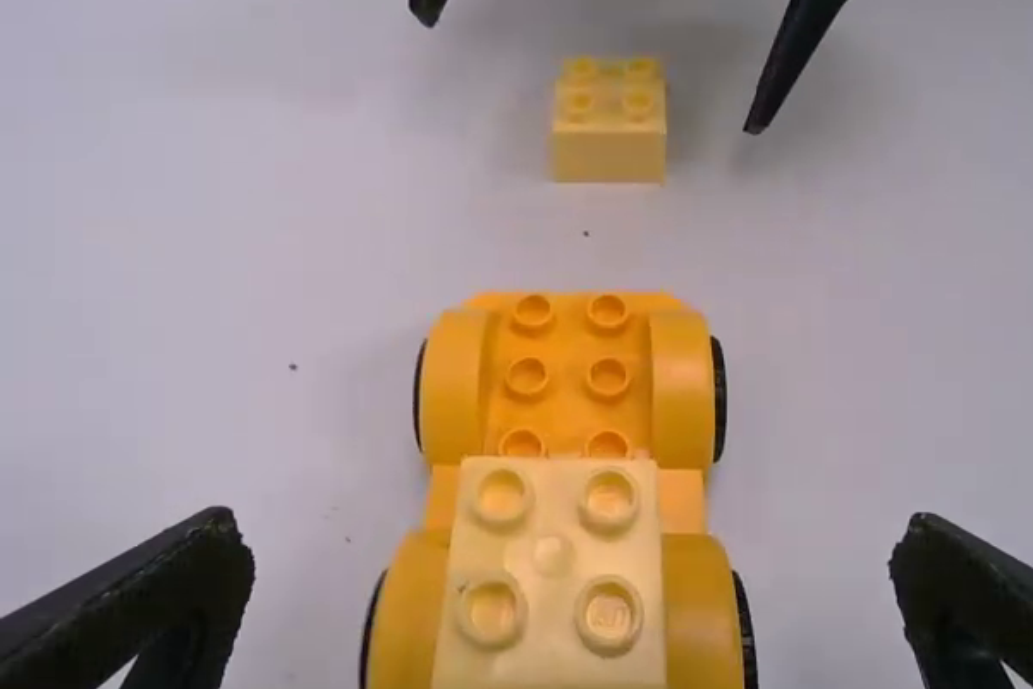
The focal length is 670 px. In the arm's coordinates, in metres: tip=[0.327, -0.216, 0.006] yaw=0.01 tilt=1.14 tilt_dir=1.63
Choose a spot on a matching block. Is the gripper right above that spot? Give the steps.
Matching block: at (550, 576)
Going straight down, the gripper lands at: (571, 558)
Gap right in the picture ≈ -0.003 m
Gap up in the picture ≈ -0.002 m
Picture right, in the arm's axes = (cos(yaw), sin(yaw)) = (cos(0.01), sin(0.01)) = (1.000, 0.010)
Picture up, in the arm's axes = (-sin(yaw), cos(yaw)) = (-0.010, 1.000)
Move = gap right * picture right + gap up * picture up = -0.003 * (1.000, 0.010) + (-0.002) * (-0.010, 1.000) = (-0.003, -0.002) m
New position = tip + move = (0.327, -0.216) + (-0.003, -0.002) = (0.324, -0.218) m
Length of the move = sqrt((-0.003)^2 + (-0.002)^2) = 0.004 m
Lined up (within 0.02 m)? 0.004 < 0.02, so yes
